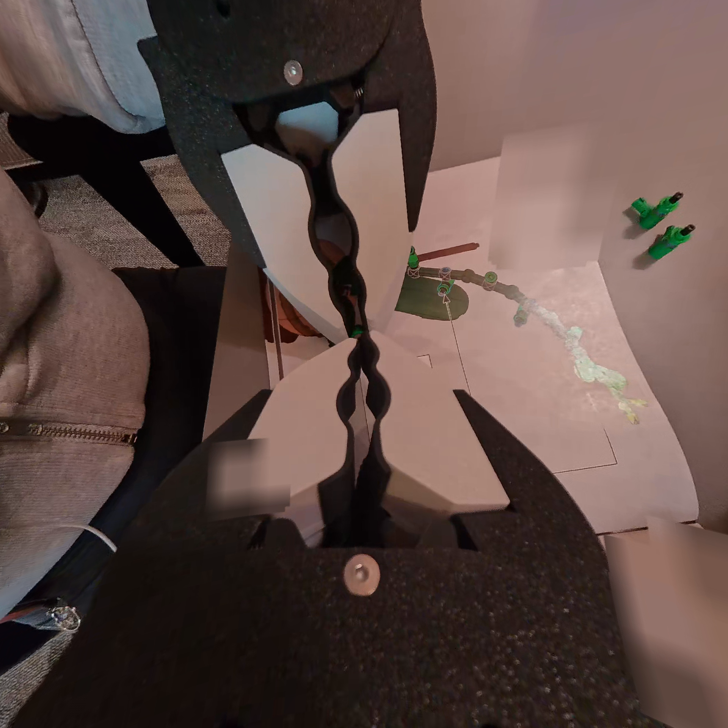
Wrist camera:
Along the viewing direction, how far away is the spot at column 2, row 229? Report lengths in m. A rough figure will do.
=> The camera's distance to the spot at column 2, row 229 comes out to 0.15 m.
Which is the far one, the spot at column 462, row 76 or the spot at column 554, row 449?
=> Comparing how far the spot at column 462, row 76 and the spot at column 554, row 449 are from the camera, the farther is the spot at column 462, row 76.
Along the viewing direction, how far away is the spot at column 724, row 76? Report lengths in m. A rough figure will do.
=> In this image, the depth of the spot at column 724, row 76 is roughly 0.17 m.
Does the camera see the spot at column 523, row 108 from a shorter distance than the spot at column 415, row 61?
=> no
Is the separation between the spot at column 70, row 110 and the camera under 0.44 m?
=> yes
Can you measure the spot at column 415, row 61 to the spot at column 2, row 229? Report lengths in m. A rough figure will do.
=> Taking depth into account, the spot at column 415, row 61 and the spot at column 2, row 229 are 0.21 m apart.
